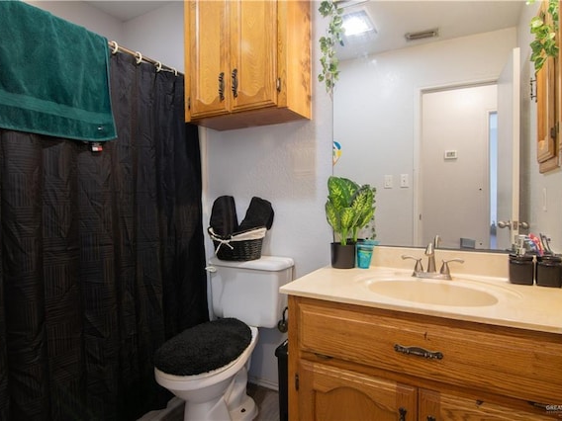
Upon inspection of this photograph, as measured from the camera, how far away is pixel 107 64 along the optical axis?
1415 mm

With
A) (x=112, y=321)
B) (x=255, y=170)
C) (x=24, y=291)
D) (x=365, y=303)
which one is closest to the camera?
(x=365, y=303)

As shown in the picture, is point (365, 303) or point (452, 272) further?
point (452, 272)

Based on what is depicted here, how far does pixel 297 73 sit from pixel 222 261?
1022 millimetres

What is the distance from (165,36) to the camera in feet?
7.19

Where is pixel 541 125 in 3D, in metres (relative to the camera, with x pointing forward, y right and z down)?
(1.14, 0.96, -0.32)

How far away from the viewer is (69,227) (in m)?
1.30

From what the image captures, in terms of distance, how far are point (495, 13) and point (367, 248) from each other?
1.12 meters

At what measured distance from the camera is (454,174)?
4.48 ft

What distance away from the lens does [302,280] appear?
123 centimetres

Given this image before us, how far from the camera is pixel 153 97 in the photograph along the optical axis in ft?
5.43

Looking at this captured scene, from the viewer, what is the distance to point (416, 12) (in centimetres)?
144

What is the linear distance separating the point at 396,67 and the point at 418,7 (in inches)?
11.0

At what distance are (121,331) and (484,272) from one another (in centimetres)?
162

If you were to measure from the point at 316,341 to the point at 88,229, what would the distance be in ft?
3.47

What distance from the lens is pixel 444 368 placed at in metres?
0.87

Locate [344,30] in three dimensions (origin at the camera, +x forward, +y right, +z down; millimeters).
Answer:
(1534, 314, -888)

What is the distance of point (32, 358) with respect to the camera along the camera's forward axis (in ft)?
3.82

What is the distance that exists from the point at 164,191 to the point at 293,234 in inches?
28.9

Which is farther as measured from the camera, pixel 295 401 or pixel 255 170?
pixel 255 170

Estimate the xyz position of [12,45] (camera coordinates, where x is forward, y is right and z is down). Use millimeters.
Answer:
(1135, -960, -589)

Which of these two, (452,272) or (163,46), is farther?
(163,46)

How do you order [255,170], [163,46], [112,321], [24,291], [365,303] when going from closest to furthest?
[365,303] < [24,291] < [112,321] < [255,170] < [163,46]
